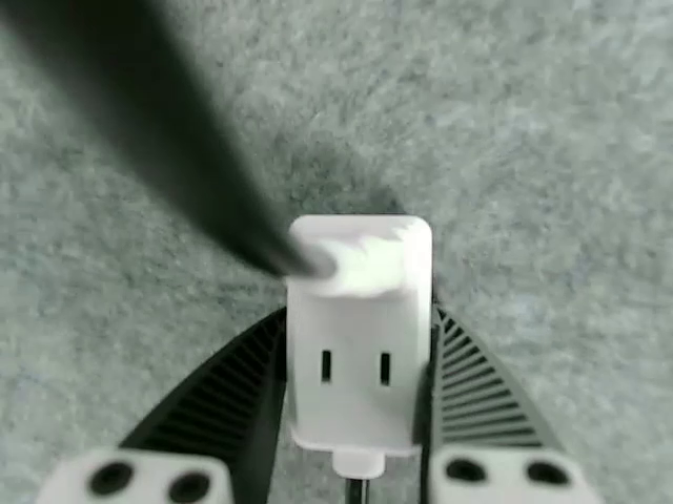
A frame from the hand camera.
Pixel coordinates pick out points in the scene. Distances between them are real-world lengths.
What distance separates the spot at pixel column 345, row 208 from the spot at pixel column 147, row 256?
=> ~58 millimetres
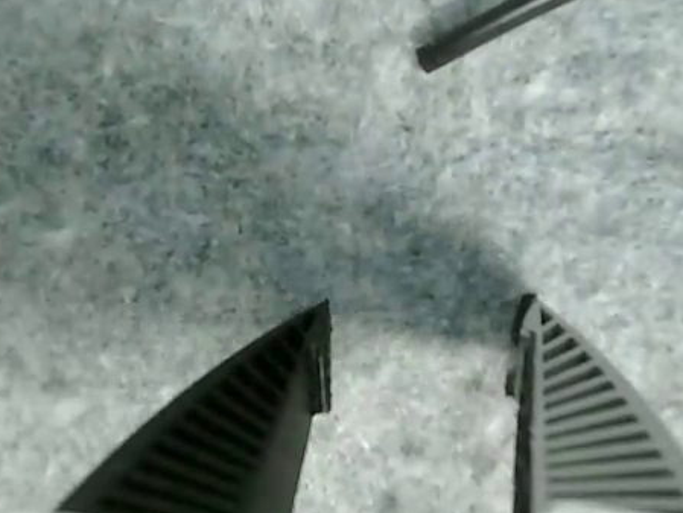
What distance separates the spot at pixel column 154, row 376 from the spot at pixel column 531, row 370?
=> ~69 millimetres
